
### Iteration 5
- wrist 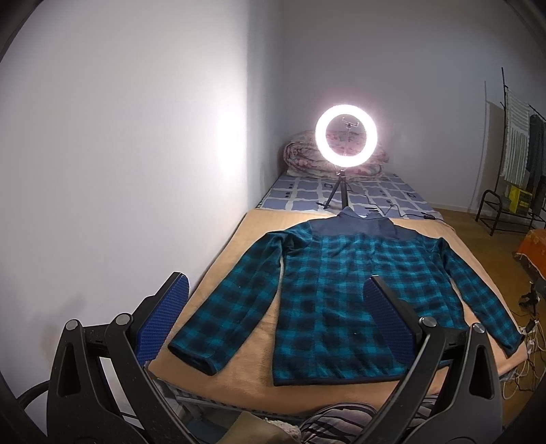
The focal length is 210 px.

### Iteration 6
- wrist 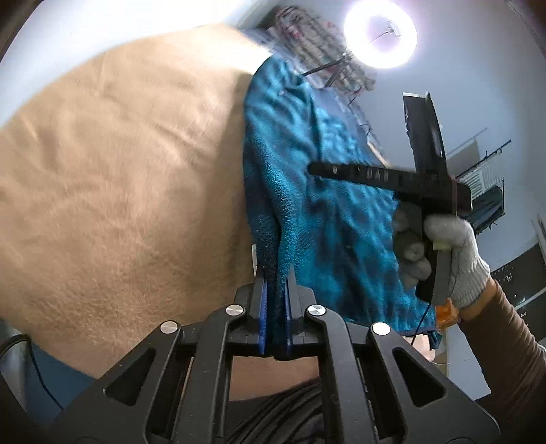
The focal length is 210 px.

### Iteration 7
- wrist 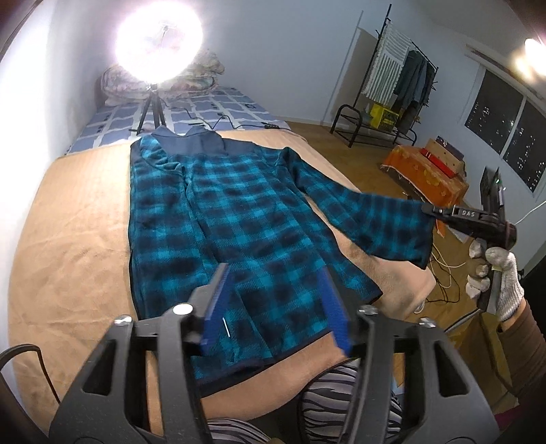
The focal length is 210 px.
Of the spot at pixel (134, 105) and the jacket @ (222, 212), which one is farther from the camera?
the spot at pixel (134, 105)

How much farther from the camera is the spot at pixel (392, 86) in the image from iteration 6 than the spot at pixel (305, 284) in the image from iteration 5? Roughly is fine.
90 cm

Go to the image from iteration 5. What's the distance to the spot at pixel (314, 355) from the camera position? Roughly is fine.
33 cm

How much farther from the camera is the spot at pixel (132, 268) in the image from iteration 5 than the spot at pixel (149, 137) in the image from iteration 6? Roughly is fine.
16 cm

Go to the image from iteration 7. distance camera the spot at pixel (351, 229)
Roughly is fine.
46 cm

